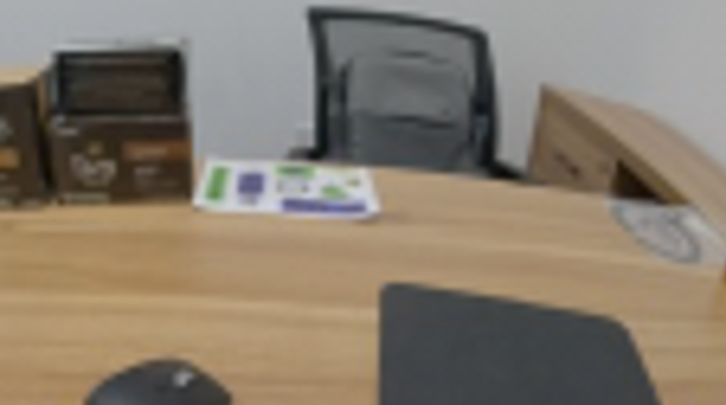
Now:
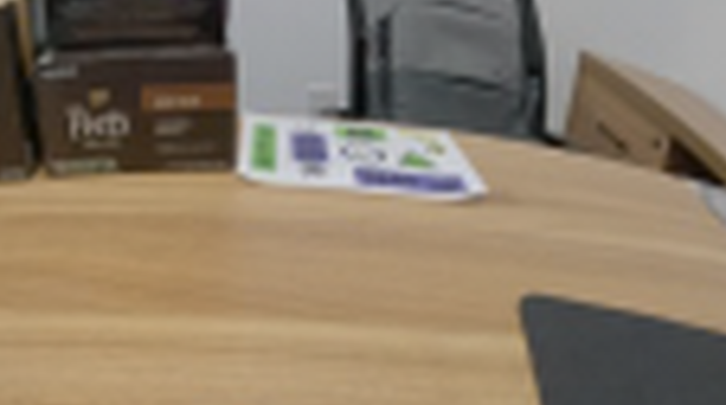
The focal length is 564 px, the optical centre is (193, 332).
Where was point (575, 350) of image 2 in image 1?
[419, 319]
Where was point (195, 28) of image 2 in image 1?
[162, 101]
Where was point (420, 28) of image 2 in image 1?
[376, 75]
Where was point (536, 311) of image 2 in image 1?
[394, 295]
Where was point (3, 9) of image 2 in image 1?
[27, 85]
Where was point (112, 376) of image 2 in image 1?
[95, 328]
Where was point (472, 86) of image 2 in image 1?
[422, 125]
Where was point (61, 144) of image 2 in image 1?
[68, 182]
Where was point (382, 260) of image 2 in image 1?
[285, 262]
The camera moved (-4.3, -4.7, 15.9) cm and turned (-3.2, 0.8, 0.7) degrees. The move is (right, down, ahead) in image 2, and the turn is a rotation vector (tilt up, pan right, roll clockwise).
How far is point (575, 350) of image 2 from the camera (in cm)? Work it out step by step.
Match in image 1: (419, 319)
Lens distortion: too large to triangulate
Estimated depth: about 26.5 cm
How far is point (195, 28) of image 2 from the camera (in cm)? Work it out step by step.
Match in image 1: (162, 101)
Lens distortion: too large to triangulate
Estimated depth: about 35.5 cm
